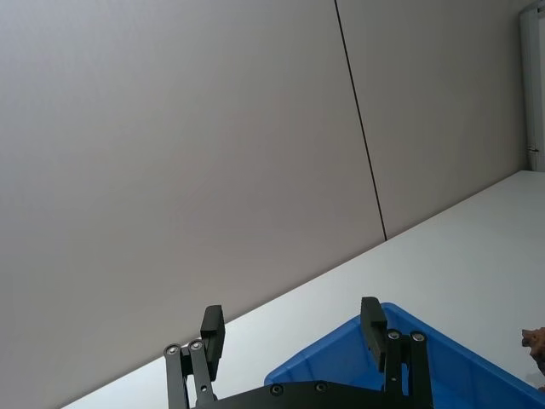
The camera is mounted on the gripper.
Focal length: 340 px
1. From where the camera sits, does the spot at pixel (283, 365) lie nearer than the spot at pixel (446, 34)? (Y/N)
Y
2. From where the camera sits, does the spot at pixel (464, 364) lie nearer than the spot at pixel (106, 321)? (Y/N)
Y
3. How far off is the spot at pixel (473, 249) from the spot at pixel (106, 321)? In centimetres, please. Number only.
60
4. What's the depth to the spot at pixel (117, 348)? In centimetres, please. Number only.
51
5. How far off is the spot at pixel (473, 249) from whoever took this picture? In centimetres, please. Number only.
56
